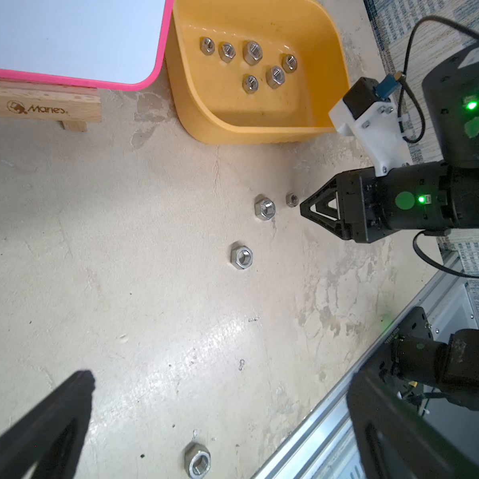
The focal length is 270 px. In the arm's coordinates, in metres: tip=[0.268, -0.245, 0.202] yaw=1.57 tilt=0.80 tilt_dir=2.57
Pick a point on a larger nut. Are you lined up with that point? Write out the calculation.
Larger nut: at (196, 456)
Where the gripper would land if lowered straight down: (129, 322)
Offset right in the picture ≈ 0.069 m
Offset up in the picture ≈ -0.122 m
Picture right, in the arm's axes = (cos(yaw), sin(yaw)) = (cos(1.57), sin(1.57)) = (0.001, 1.000)
Picture up, in the arm's axes = (-sin(yaw), cos(yaw)) = (-1.000, 0.001)
Move = offset right · picture right + offset up · picture up = 0.069 · (0.001, 1.000) + (-0.122) · (-1.000, 0.001) = (0.122, 0.069) m
New position = tip + move = (0.268, -0.245) + (0.122, 0.069) = (0.390, -0.176) m
Length of the move = √(0.122² + 0.069²) = 0.140 m
Lined up (within 0.02 m)? 0.140 ≥ 0.02, so no
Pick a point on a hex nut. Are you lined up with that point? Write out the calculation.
Hex nut: at (241, 255)
Where the gripper would land if lowered straight down: (129, 322)
Offset right in the picture ≈ 0.123 m
Offset up in the picture ≈ 0.065 m
Picture right, in the arm's axes = (cos(yaw), sin(yaw)) = (cos(1.57), sin(1.57)) = (0.001, 1.000)
Picture up, in the arm's axes = (-sin(yaw), cos(yaw)) = (-1.000, 0.001)
Move = offset right · picture right + offset up · picture up = 0.123 · (0.001, 1.000) + 0.065 · (-1.000, 0.001) = (-0.065, 0.123) m
New position = tip + move = (0.268, -0.245) + (-0.065, 0.123) = (0.203, -0.122) m
Length of the move = √((-0.065)² + 0.123²) = 0.139 m
Lined up (within 0.02 m)? 0.139 ≥ 0.02, so no
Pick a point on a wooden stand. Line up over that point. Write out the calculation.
Wooden stand: at (49, 97)
Where the gripper would land if lowered straight down: (129, 322)
Offset right in the picture ≈ -0.075 m
Offset up in the picture ≈ 0.155 m
Picture right, in the arm's axes = (cos(yaw), sin(yaw)) = (cos(1.57), sin(1.57)) = (0.001, 1.000)
Picture up, in the arm's axes = (-sin(yaw), cos(yaw)) = (-1.000, 0.001)
Move = offset right · picture right + offset up · picture up = -0.075 · (0.001, 1.000) + 0.155 · (-1.000, 0.001) = (-0.155, -0.075) m
New position = tip + move = (0.268, -0.245) + (-0.155, -0.075) = (0.113, -0.320) m
Length of the move = √((-0.155)² + (-0.075)²) = 0.172 m
Lined up already (within 0.02 m)? 0.172 ≥ 0.02, so no
